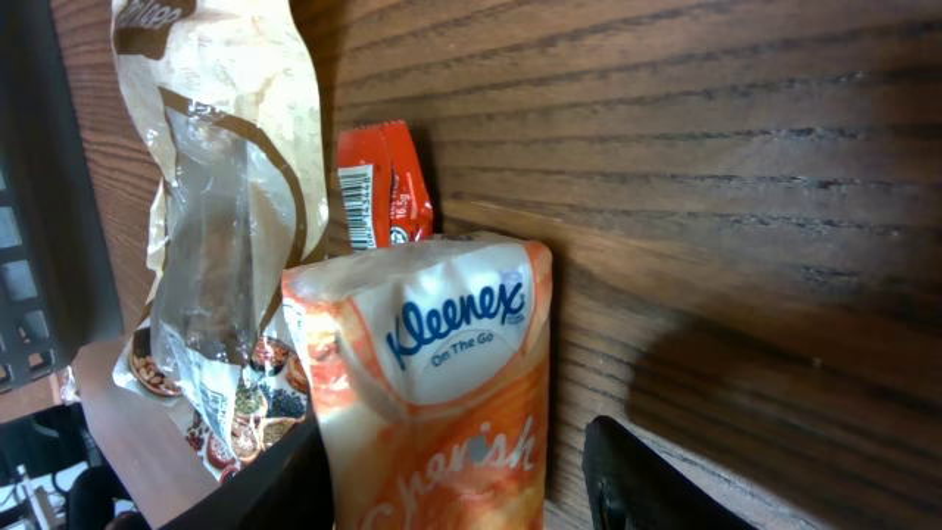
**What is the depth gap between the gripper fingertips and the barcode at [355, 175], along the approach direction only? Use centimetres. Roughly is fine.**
I'd say 5 centimetres.

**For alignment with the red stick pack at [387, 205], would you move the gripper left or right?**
Left, judging by the image.

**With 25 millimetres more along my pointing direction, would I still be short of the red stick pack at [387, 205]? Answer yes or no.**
yes

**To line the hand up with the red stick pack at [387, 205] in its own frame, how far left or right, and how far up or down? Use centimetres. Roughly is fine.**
Shift 2 centimetres left and 3 centimetres up.

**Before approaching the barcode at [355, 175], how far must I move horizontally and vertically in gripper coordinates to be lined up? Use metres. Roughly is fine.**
Move 0.03 metres left and 0.04 metres up.

